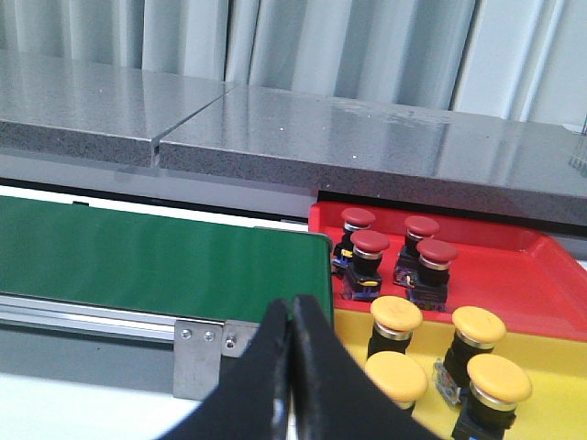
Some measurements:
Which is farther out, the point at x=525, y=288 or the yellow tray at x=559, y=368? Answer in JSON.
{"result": "point at x=525, y=288"}

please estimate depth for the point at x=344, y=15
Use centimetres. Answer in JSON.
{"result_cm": 115.2}

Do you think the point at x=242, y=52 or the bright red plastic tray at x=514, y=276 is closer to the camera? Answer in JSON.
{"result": "bright red plastic tray at x=514, y=276"}

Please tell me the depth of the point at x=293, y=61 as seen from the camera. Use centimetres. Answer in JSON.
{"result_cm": 125.0}

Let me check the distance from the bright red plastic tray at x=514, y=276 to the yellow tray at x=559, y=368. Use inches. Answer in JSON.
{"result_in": 6.8}

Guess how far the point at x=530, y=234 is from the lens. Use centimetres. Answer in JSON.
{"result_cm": 61.4}

